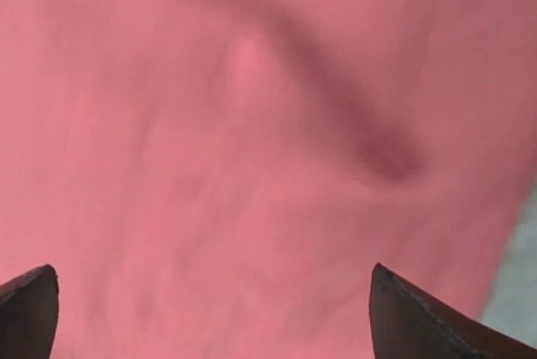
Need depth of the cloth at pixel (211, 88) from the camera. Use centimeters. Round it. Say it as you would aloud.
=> Twenty-four centimetres
